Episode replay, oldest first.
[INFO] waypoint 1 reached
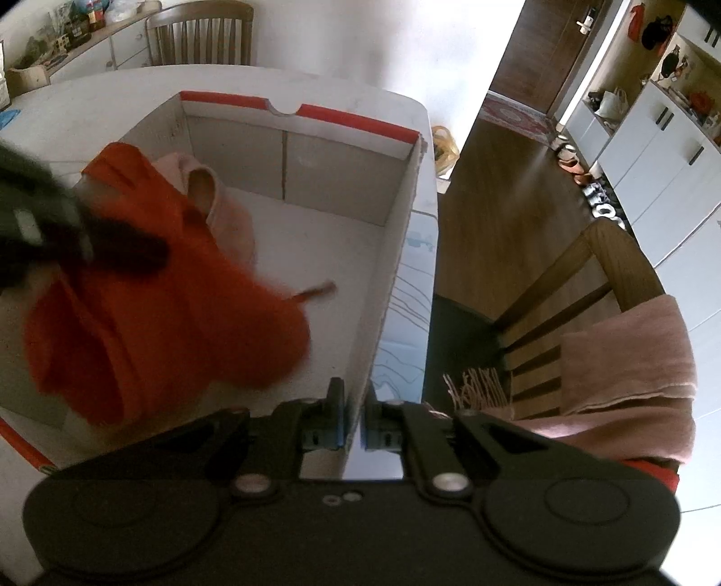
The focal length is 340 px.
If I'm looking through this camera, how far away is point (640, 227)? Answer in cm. 138
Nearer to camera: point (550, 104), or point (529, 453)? point (529, 453)
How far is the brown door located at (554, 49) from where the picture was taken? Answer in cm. 172
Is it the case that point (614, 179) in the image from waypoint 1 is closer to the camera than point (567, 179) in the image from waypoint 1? yes
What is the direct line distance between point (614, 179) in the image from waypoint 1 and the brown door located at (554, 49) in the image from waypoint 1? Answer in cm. 121
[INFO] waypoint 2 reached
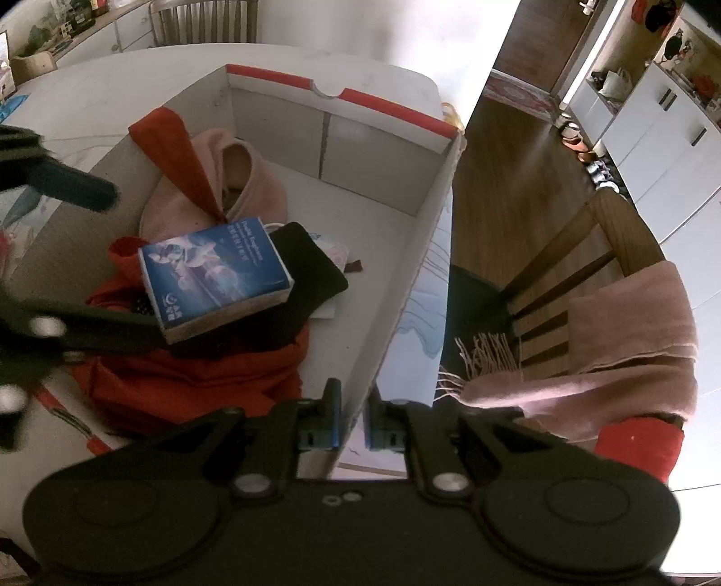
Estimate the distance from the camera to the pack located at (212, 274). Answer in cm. 16
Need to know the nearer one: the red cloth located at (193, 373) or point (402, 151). red cloth located at (193, 373)
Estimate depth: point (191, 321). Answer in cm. 15
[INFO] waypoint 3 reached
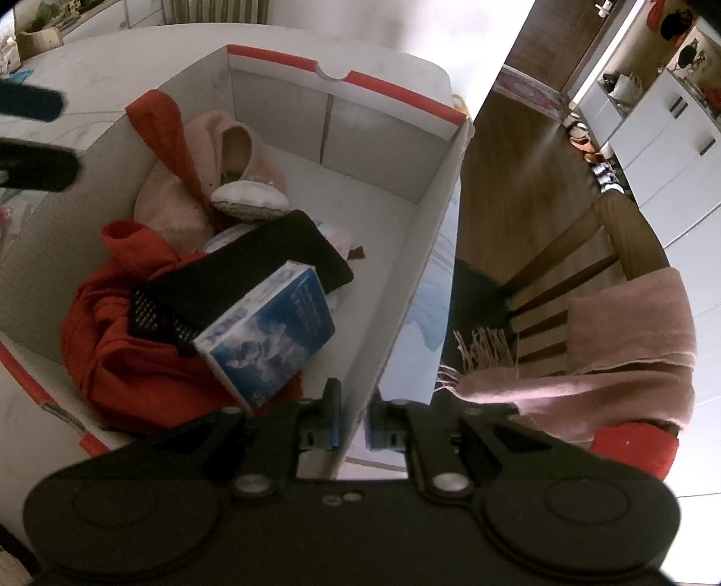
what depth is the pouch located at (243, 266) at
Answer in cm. 19
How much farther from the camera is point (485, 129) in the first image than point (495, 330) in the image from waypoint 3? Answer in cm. 133
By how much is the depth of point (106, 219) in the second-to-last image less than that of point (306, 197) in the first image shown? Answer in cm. 12
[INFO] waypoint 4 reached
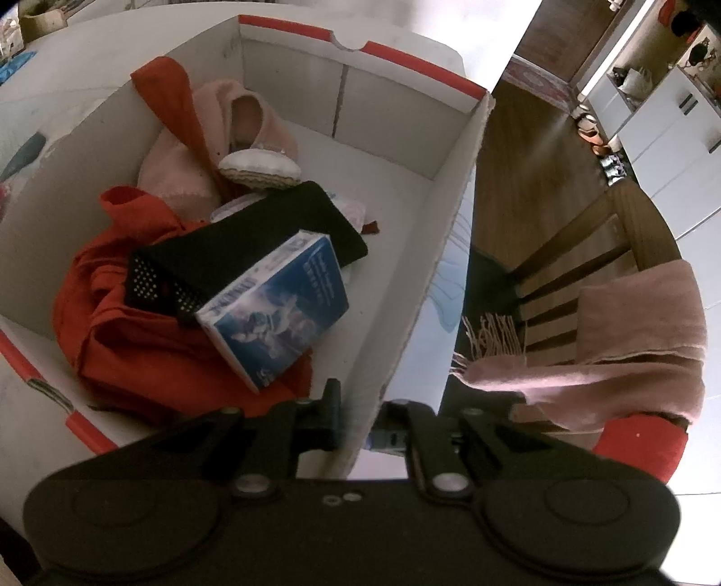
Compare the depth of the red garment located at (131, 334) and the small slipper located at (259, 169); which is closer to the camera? red garment
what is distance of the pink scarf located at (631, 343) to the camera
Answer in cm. 31
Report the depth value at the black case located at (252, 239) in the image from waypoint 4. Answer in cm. 17
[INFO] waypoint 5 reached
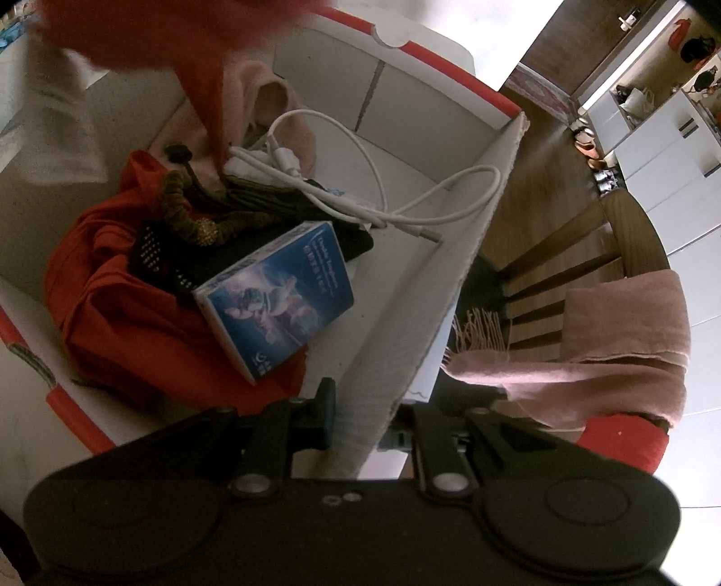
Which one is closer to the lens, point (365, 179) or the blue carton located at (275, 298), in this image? blue carton located at (275, 298)
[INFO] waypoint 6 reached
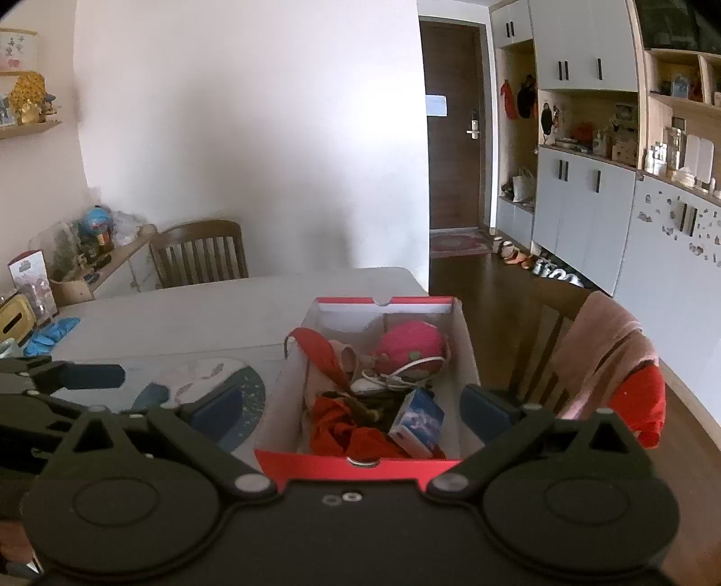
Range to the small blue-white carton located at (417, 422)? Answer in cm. 35
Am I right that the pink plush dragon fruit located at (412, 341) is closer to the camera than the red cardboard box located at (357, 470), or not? no
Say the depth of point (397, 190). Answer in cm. 143
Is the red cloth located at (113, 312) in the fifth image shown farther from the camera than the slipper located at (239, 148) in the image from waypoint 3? no
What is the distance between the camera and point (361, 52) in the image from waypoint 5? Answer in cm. 19
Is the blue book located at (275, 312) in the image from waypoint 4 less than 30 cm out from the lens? yes
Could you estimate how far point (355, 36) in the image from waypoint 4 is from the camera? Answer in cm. 36
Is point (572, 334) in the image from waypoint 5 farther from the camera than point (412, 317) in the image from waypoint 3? yes
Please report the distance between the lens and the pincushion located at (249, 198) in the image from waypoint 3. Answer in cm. 19
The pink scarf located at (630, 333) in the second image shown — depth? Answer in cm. 33
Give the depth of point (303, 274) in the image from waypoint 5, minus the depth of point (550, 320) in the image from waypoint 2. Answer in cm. -37
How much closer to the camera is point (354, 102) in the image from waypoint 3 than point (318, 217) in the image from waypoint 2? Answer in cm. 8
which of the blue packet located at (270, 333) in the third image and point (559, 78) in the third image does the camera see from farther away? point (559, 78) in the third image
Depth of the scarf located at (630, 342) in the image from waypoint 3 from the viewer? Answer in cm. 31
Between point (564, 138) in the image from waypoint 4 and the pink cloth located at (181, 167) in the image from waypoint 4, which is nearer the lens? pink cloth located at (181, 167) in the image from waypoint 4
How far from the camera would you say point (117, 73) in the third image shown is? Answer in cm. 32
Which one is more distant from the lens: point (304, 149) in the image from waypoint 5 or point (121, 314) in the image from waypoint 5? point (304, 149) in the image from waypoint 5
